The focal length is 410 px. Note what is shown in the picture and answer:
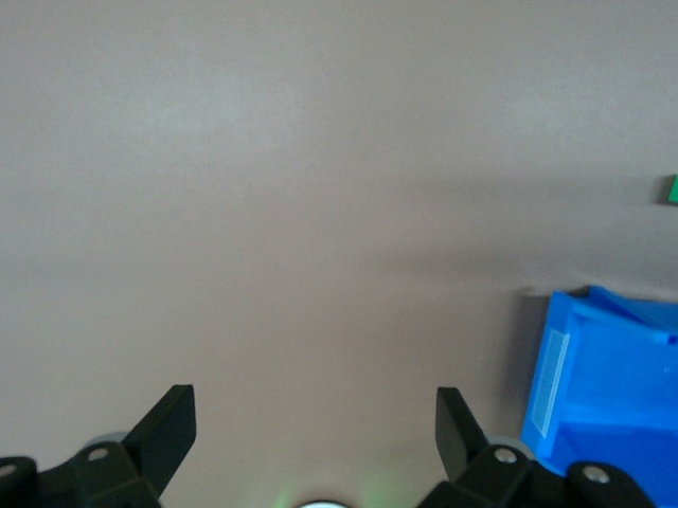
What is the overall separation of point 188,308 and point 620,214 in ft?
1.98

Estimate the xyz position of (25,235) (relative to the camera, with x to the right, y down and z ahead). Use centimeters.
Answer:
(-43.6, -3.2, 56.1)

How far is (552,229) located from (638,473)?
1.134ft

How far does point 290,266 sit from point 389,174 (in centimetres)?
18.0

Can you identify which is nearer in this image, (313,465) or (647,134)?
(647,134)

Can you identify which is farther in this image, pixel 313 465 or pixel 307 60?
pixel 313 465

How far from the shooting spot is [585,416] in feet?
2.04

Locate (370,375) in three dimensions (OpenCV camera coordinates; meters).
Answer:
(0.041, 0.171, 0.600)

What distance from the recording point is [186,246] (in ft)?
1.83

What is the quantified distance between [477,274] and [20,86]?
0.64m

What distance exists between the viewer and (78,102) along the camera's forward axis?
0.52m

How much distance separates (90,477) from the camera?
98 mm

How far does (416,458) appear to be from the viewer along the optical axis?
24.98 inches

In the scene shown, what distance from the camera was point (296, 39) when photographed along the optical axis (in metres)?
0.49

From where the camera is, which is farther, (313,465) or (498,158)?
(313,465)

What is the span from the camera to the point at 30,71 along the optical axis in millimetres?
509

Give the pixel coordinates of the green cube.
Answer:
[676, 188]

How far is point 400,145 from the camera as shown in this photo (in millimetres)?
522
